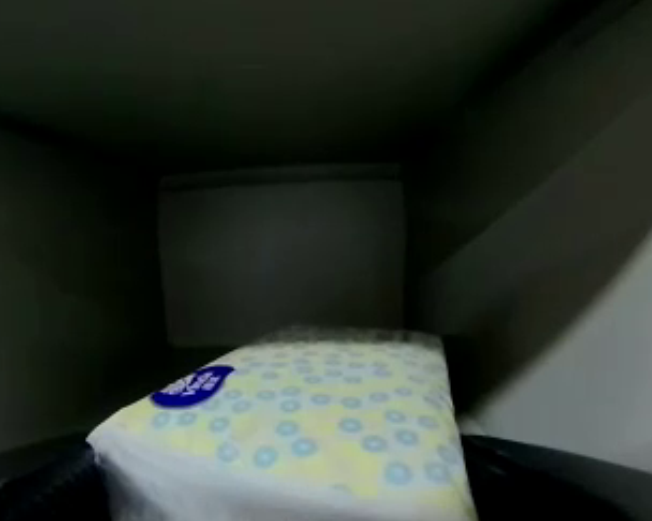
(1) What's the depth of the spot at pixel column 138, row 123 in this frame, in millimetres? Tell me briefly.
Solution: It's 194mm away.
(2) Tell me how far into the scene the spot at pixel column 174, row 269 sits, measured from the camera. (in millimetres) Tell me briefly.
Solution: That's 357mm.
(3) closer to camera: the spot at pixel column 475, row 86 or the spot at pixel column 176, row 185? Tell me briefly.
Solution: The spot at pixel column 475, row 86 sits closer.
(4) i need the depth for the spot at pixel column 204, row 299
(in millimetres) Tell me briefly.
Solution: Its depth is about 361mm.
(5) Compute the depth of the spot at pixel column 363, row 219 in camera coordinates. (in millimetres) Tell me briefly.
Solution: It's roughly 355mm from the lens.
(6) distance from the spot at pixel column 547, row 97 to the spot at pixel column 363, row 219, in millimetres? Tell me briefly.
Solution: The distance is about 239mm.
